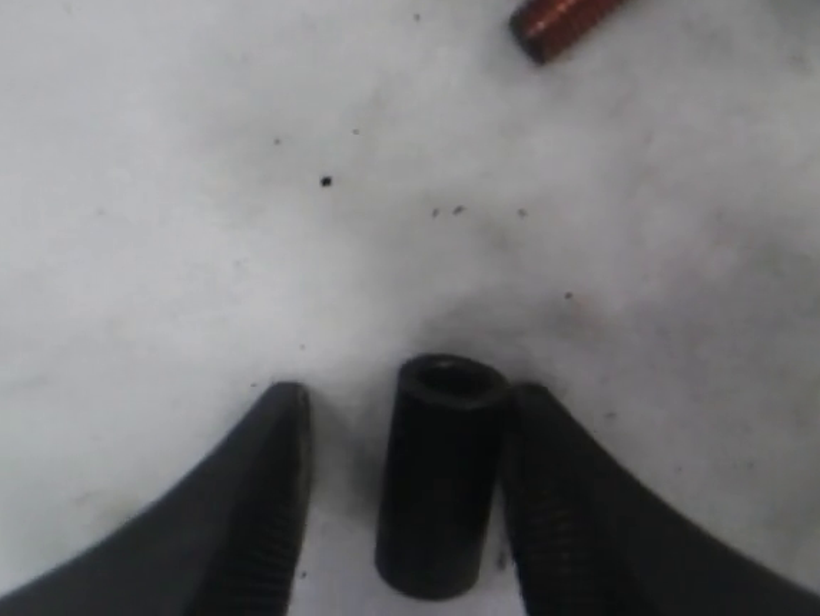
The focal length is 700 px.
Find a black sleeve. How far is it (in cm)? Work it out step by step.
Location: (440, 494)
Endpoints: (383, 469), (494, 485)
Size in pixels = sqrt((494 - 383)^2 + (485 - 469)^2) = 112 px
True size: about 1.7 cm
Depth = focal length * true size / size in pixels = 700 * 1.7 / 112 = 10.6 cm
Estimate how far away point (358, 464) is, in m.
0.12
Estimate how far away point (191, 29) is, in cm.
10.1
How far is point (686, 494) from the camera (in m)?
0.12
